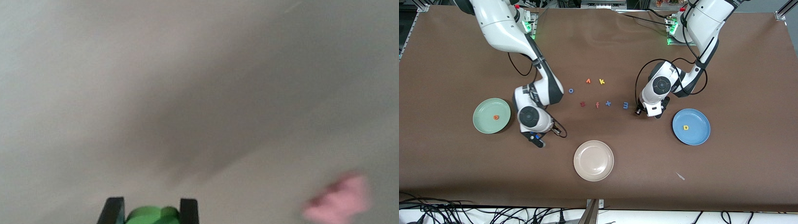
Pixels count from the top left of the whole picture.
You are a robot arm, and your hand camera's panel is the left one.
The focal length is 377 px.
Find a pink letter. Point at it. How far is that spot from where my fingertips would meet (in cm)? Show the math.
Where the fingertips would meet: at (153, 221), depth ≈ 16.4 cm
Pink letter: at (338, 201), depth ≈ 22.1 cm
Ahead = object depth - fingertip depth = 22.1 - 16.4 = 5.7 cm
Right of the fingertips ≈ 10.6 cm
Down from the fingertips ≈ 0.9 cm
Distance = √(ahead² + right² + down²) = √(5.7² + 10.6² + 0.9²) = 12.1 cm
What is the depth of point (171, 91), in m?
0.200
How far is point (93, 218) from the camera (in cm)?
21.3
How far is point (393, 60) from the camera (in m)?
0.209
